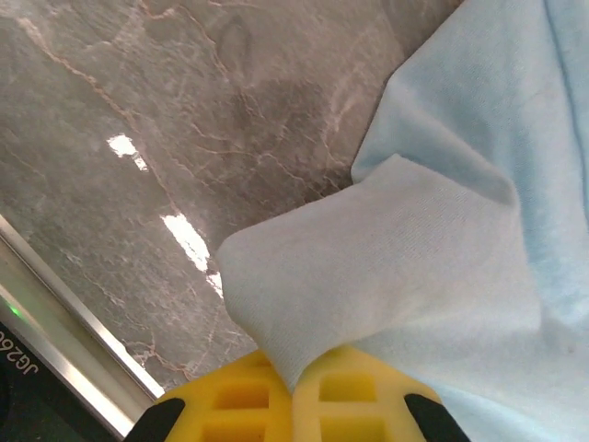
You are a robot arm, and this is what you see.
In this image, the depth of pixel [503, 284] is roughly 12.3 centimeters.
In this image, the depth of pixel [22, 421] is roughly 13.6 centimeters.
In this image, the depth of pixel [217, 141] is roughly 12.0 centimeters.
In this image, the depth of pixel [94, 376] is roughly 14.3 centimeters.
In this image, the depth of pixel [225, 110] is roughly 11.7 centimeters.
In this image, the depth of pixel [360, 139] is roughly 12.1 centimeters.
